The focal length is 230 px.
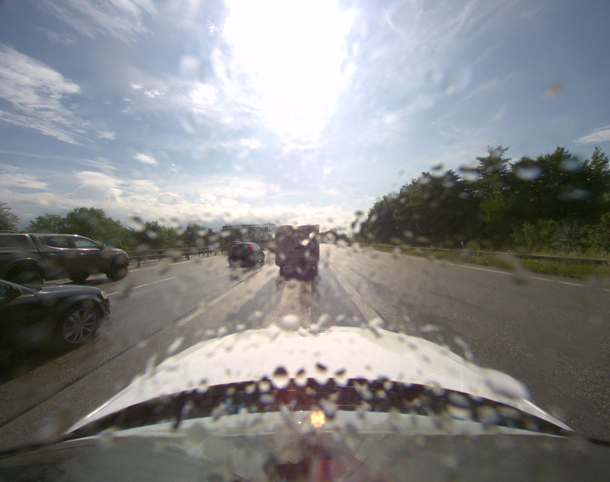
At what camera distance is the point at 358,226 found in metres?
68.5

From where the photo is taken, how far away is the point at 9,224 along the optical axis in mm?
34636

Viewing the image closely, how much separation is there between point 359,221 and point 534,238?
53.0 meters

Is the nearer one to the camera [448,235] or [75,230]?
[448,235]

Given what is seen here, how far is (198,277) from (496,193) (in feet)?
71.9

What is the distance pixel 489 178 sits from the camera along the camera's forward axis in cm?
2101

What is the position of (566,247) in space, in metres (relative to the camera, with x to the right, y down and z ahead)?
(13.96, 0.41, 12.40)

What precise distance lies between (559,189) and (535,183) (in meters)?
1.58

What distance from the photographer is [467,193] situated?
72.7ft

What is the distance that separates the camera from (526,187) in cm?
1974

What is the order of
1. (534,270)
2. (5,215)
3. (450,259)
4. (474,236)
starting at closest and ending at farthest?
(534,270), (450,259), (474,236), (5,215)

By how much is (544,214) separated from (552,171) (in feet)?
11.1

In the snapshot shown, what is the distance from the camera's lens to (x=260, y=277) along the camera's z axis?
9687 mm

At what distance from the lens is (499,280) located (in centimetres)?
820

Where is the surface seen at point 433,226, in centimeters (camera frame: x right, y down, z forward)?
(1372, -141, 2516)

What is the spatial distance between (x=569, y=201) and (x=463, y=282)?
18447mm

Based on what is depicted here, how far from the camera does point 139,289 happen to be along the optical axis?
7.59 m

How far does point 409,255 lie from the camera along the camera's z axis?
21.6 m

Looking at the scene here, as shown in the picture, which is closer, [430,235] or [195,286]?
[195,286]

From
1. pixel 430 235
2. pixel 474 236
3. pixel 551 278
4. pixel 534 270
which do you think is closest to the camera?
pixel 551 278

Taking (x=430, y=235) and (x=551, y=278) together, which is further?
(x=430, y=235)

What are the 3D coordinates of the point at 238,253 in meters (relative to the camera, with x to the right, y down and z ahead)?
(-4.41, 0.86, 14.18)

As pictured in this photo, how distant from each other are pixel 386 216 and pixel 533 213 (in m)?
25.2
